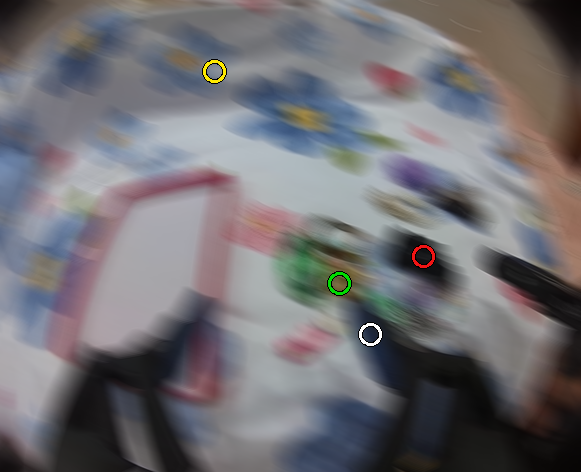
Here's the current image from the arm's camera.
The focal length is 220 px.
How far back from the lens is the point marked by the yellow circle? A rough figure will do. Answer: 36 cm.
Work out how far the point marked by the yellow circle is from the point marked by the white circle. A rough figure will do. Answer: 51 cm.
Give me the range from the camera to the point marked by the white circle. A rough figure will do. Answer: 9 cm.
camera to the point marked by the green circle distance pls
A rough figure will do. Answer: 20 cm.
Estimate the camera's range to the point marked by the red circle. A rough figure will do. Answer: 21 cm.
